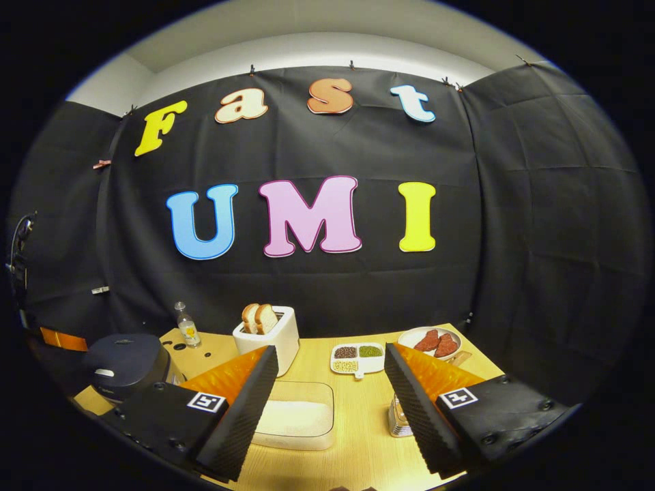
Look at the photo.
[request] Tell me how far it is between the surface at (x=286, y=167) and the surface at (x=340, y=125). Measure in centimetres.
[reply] ~30.7 cm
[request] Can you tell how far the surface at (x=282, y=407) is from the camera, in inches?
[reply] ~13.4 in
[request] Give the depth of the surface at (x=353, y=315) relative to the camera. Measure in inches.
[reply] ~32.1 in
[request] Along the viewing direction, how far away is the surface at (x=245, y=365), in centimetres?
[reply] ~10.3 cm
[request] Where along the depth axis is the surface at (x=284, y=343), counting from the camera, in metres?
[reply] ~0.529 m
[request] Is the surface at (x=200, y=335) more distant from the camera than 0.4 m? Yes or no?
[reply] yes
